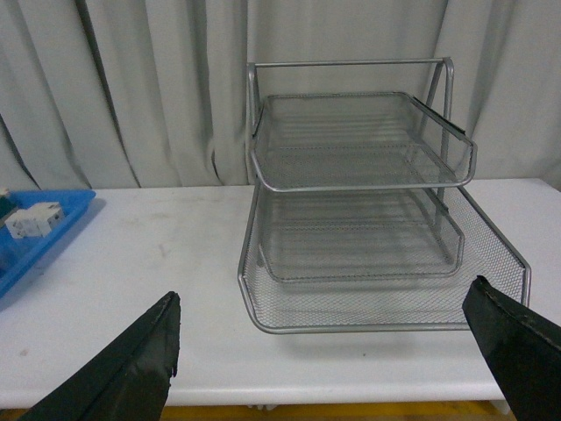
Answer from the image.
Under 41 cm from the camera, the point at (365, 326)? Yes or no?
Answer: Yes.
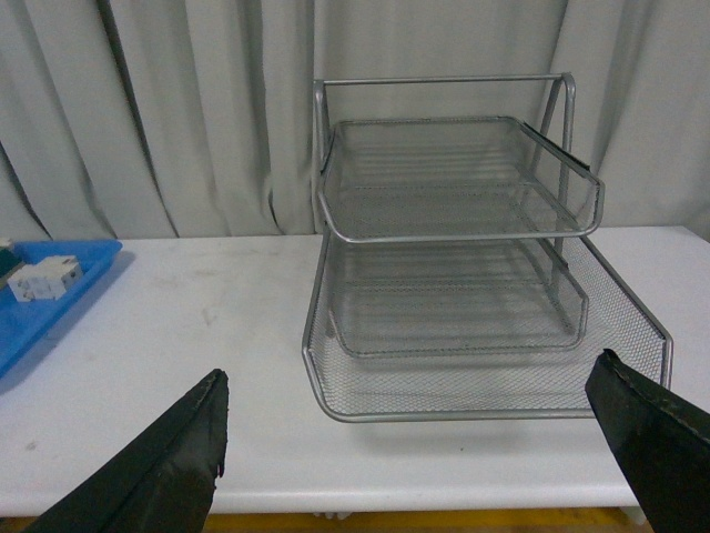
Under 30 cm from the camera, the point at (264, 129)? Yes or no?
Answer: No.
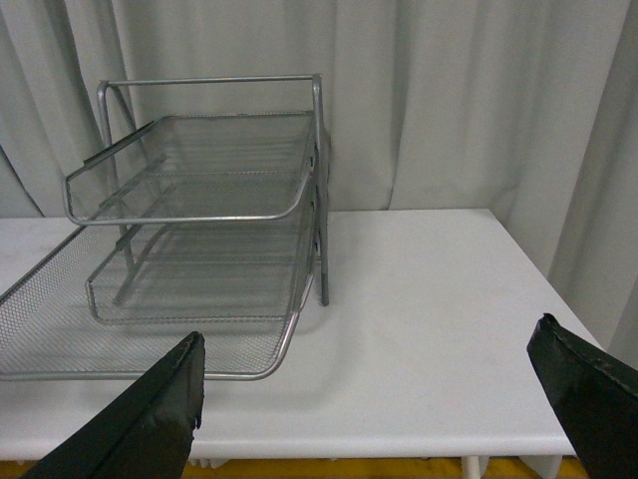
Under 50 cm from the camera, the point at (41, 352)? Yes or no?
Answer: Yes.
